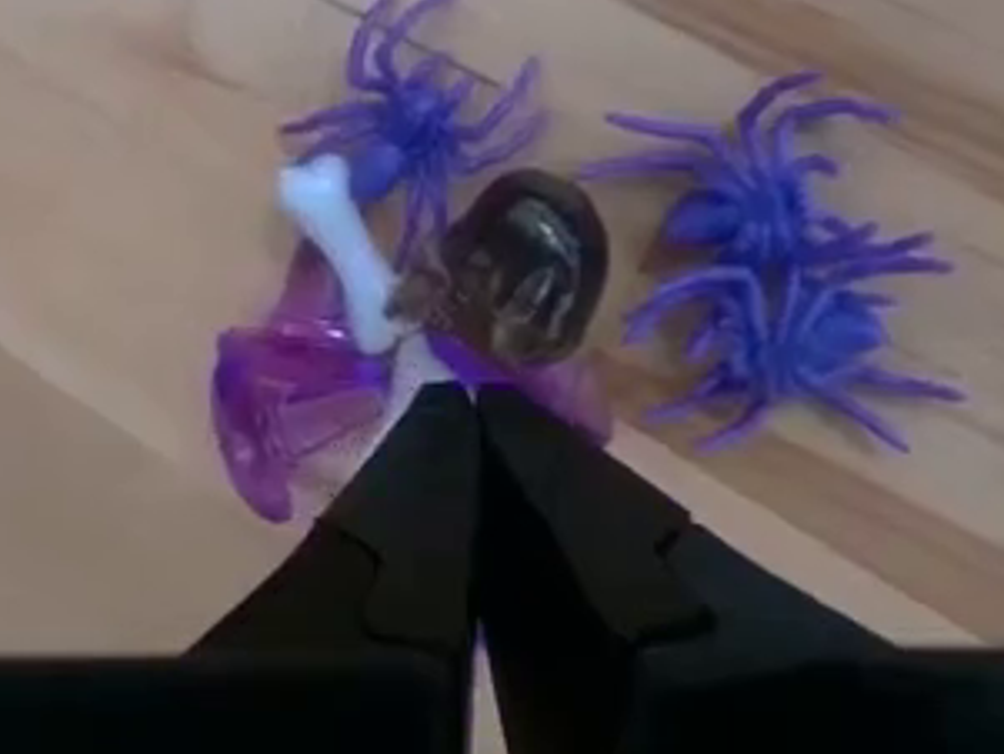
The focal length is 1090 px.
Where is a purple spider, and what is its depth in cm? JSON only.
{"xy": [395, 128], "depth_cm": 12.9}
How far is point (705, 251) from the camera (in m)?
0.121
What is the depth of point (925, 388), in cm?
11.6
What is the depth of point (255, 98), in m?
0.137
